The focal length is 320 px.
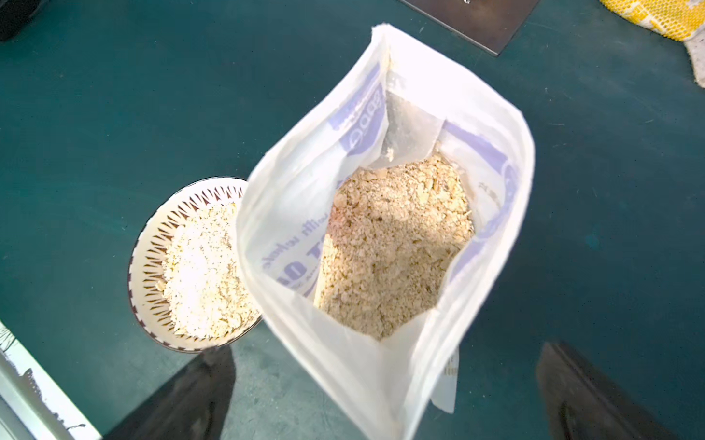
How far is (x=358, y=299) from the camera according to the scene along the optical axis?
0.892 ft

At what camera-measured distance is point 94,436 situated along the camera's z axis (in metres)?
0.277

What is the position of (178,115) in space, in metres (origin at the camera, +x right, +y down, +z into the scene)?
(-0.184, -0.106, 0.352)

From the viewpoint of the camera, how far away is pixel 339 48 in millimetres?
361

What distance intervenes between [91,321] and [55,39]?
32.6 cm

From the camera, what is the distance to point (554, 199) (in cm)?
29.2

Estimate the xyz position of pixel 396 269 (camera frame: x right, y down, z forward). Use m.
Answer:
(0.038, 0.037, 0.273)

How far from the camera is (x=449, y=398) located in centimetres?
26.0

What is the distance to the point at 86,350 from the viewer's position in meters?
0.295

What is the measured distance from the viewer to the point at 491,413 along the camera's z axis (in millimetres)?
255

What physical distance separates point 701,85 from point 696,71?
0.015 m

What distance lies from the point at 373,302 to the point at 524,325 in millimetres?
127

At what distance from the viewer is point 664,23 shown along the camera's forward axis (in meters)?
0.312

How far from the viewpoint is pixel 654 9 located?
314 mm

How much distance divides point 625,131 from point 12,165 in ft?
2.048

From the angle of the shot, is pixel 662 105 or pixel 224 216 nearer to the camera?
pixel 224 216

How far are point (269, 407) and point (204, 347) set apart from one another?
0.074 meters

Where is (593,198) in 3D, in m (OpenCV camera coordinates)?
(0.228, -0.020, 0.290)

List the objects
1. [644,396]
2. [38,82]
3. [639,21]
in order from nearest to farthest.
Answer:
[644,396] → [639,21] → [38,82]

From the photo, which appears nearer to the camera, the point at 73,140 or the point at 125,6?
the point at 73,140

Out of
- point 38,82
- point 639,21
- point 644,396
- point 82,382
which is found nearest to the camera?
point 644,396

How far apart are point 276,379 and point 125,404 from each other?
0.118 metres

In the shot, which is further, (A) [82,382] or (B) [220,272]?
(A) [82,382]
